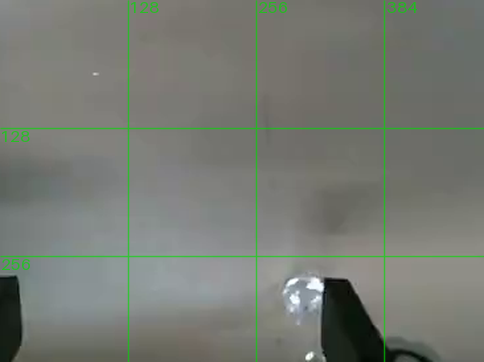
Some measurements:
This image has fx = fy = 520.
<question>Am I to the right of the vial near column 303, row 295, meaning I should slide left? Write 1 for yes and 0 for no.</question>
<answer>0</answer>
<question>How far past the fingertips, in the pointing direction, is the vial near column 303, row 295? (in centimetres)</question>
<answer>18.7 cm or so.</answer>
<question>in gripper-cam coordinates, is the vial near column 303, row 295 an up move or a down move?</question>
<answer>Down, in its own frame.</answer>
